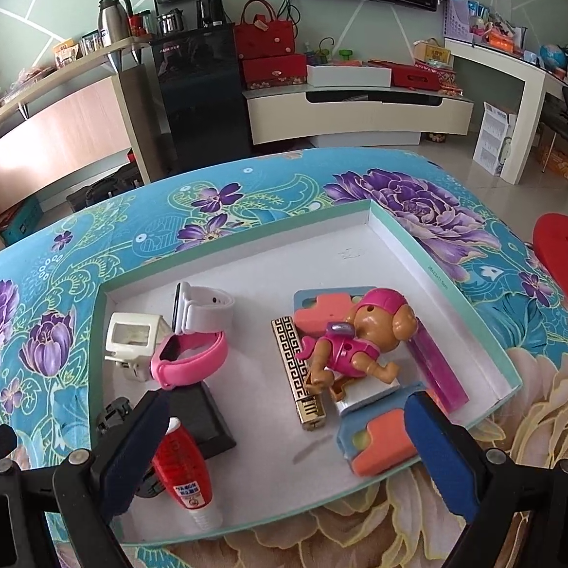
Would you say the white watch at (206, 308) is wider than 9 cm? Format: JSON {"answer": false}
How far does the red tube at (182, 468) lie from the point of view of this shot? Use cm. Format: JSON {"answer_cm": 13.5}
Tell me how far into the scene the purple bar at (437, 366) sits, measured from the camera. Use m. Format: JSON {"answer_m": 0.195}
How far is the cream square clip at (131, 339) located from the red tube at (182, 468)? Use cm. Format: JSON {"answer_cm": 12.2}
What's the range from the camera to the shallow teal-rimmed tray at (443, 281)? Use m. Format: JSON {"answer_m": 0.224}
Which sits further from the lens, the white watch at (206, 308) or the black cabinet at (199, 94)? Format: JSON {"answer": "black cabinet"}
